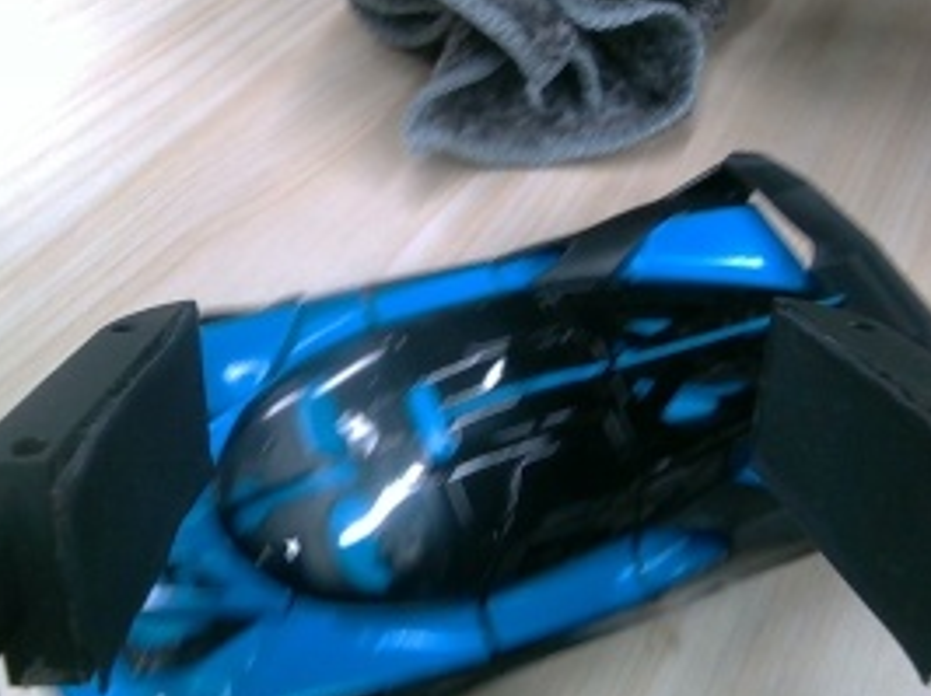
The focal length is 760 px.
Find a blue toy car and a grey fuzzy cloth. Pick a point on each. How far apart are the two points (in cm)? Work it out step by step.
Blue toy car: at (481, 417), depth ≈ 11.4 cm
Grey fuzzy cloth: at (568, 64), depth ≈ 18.5 cm
Gap across the image ≈ 8.0 cm
Depth gap = 18.5 - 11.4 = 7.1 cm
Total distance = √(gap across the image² + depth gap²) = √(8.0² + 7.1²) = 10.7 cm
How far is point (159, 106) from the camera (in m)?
0.18
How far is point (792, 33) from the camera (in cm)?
22.1
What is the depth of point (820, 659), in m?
0.13
